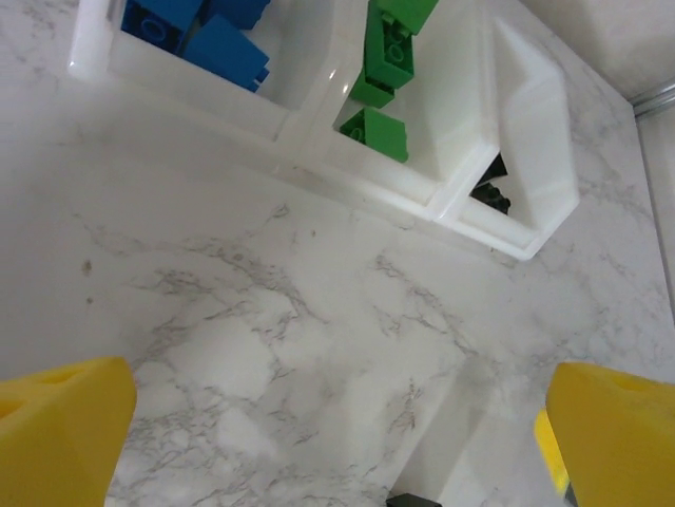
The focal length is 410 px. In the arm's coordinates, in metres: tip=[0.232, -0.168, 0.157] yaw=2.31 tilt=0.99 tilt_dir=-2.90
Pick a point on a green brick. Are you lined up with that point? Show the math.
Green brick: pixel (387, 60)
Going straight down, the gripper lands at: (172, 379)
Offset right in the image ~ 0.113 m
Offset up in the image ~ 0.226 m
Image right, in the arm's axes = (cos(yaw), sin(yaw)) = (cos(2.31), sin(2.31)) = (-0.674, 0.739)
Image up, in the arm's axes = (-sin(yaw), cos(yaw)) = (-0.739, -0.674)
Move = offset right * image right + offset up * image up = 0.113 * (-0.674, 0.739) + 0.226 * (-0.739, -0.674) = (-0.243, -0.069) m
Target = tip + move = (0.232, -0.168) + (-0.243, -0.069) = (-0.011, -0.237) m
Distance to move = sqrt((-0.243)**2 + (-0.069)**2) = 0.253 m
Lined up (within 0.02 m)? 0.253 >= 0.02, so no
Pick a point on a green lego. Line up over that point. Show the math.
Green lego: pixel (369, 127)
Going straight down, the gripper lands at: (172, 379)
Offset right in the image ~ 0.101 m
Offset up in the image ~ 0.169 m
Image right, in the arm's axes = (cos(yaw), sin(yaw)) = (cos(2.31), sin(2.31)) = (-0.674, 0.739)
Image up, in the arm's axes = (-sin(yaw), cos(yaw)) = (-0.739, -0.674)
Move = offset right * image right + offset up * image up = 0.101 * (-0.674, 0.739) + 0.169 * (-0.739, -0.674) = (-0.193, -0.039) m
Target = tip + move = (0.232, -0.168) + (-0.193, -0.039) = (0.039, -0.207) m
Distance to move = sqrt((-0.193)**2 + (-0.039)**2) = 0.197 m
Already lined up (within 0.02 m)? 0.197 >= 0.02, so no
